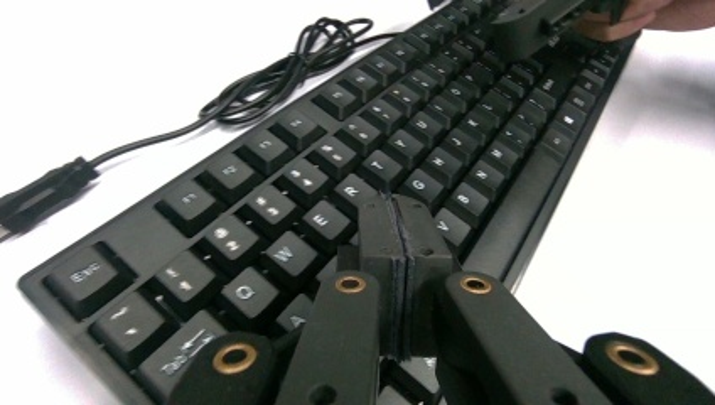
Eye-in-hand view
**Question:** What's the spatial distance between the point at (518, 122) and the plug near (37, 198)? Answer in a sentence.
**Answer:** That's roughly 21.7 cm.

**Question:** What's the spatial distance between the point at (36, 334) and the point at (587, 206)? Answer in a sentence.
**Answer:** That's roughly 24.2 cm.

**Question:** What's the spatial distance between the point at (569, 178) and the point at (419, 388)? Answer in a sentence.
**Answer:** That's roughly 13.7 cm.

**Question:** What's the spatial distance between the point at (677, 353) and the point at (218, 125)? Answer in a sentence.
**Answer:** That's roughly 22.9 cm.

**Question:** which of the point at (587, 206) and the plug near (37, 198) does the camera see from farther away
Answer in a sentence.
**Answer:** The point at (587, 206) lies farther out.

